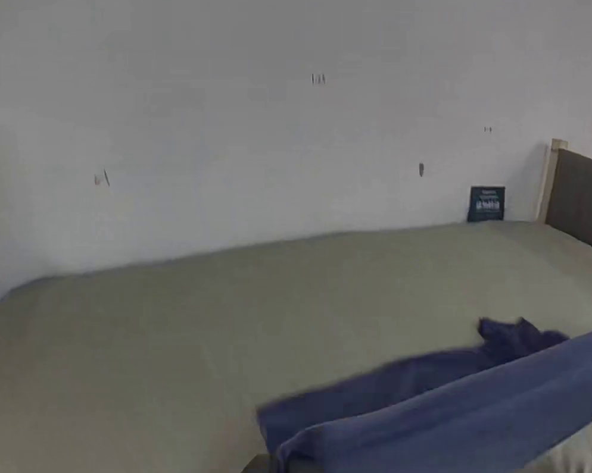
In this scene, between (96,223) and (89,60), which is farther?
(96,223)

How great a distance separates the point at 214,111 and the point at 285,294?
1.768 ft

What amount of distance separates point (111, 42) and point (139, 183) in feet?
1.387

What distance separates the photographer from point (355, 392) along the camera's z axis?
17.38 inches

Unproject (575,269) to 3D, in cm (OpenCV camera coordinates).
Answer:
(81.4, 4.3, 77.4)

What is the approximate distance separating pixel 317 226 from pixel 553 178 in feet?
3.145

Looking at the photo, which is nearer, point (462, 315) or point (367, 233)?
point (462, 315)

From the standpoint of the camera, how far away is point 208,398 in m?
0.455

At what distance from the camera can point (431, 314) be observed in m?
0.633

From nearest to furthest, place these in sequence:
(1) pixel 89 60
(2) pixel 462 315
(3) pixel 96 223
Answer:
(2) pixel 462 315 < (1) pixel 89 60 < (3) pixel 96 223

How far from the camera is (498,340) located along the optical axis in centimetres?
51.3

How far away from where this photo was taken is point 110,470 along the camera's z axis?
0.327 meters

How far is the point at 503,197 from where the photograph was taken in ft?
3.831

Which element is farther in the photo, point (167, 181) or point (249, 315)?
point (167, 181)

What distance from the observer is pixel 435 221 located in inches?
45.21

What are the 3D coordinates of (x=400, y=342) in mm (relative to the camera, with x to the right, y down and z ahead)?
(187, 182, 557)

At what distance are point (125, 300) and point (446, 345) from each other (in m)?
0.717

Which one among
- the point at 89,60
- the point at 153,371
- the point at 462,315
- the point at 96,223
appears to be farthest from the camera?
the point at 96,223

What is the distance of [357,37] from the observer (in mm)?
884

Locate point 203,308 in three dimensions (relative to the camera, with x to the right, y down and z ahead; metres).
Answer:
(-0.197, 0.149, 0.690)

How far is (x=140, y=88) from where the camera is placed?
822 millimetres

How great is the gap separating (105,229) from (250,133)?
0.513 metres

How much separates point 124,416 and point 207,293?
36.5 centimetres
